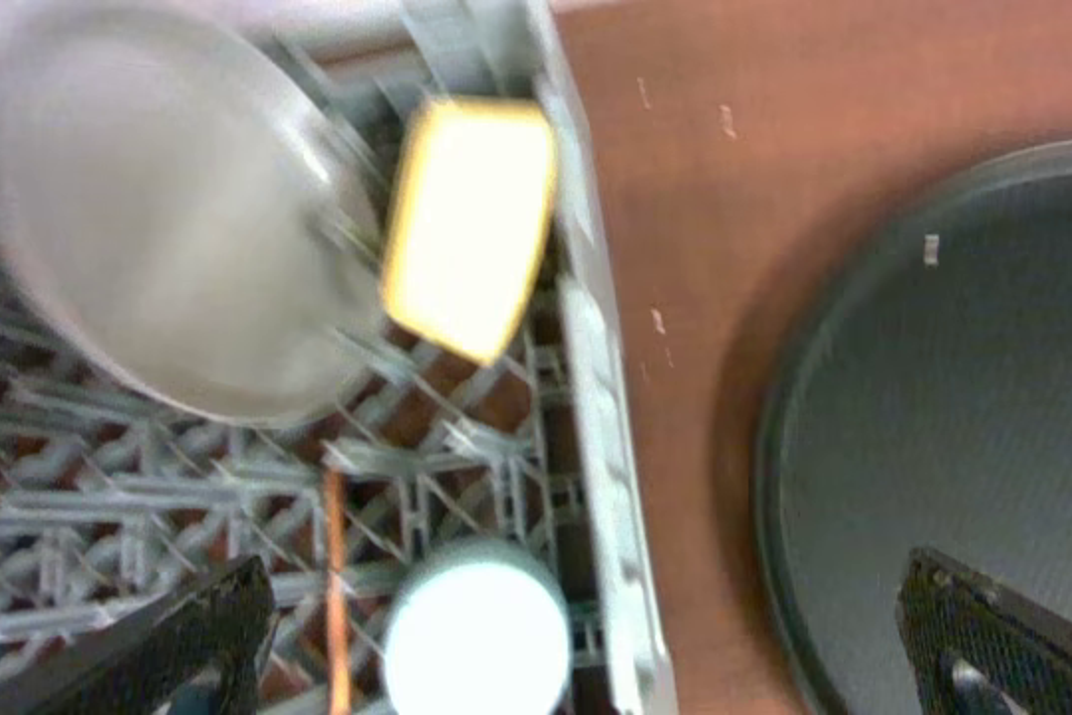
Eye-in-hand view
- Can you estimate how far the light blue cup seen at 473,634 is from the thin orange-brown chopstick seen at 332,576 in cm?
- 15.1 cm.
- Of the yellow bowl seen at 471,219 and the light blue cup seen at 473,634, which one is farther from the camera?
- The yellow bowl.
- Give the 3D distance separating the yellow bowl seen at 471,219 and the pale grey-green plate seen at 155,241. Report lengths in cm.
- 14.0 cm.
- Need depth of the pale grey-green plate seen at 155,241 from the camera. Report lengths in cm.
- 27.6 cm.
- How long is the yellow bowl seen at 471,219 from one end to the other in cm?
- 10.8 cm.
